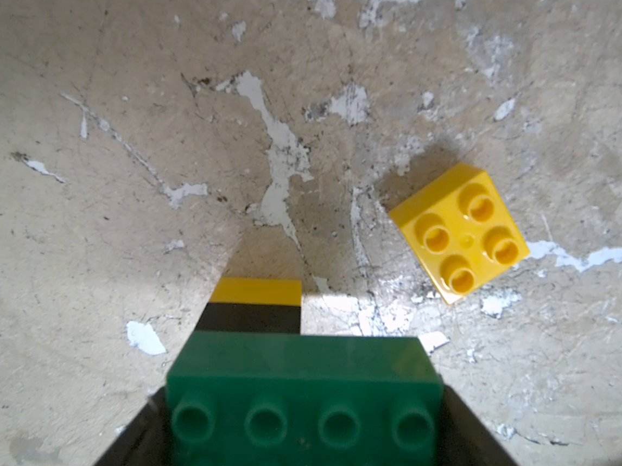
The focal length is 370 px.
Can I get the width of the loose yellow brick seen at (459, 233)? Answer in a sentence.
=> The width across the loose yellow brick seen at (459, 233) works out to 1.2 inches.
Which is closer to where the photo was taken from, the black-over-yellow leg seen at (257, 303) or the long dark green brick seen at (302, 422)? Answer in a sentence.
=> The nearer to the camera, of the black-over-yellow leg seen at (257, 303) and the long dark green brick seen at (302, 422), is the long dark green brick.
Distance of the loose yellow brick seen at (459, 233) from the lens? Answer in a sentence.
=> The range from the camera to the loose yellow brick seen at (459, 233) is 4.6 inches.
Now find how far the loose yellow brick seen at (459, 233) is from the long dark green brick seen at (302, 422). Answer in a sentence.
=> The 3D distance between the long dark green brick seen at (302, 422) and the loose yellow brick seen at (459, 233) comes to 2.8 inches.
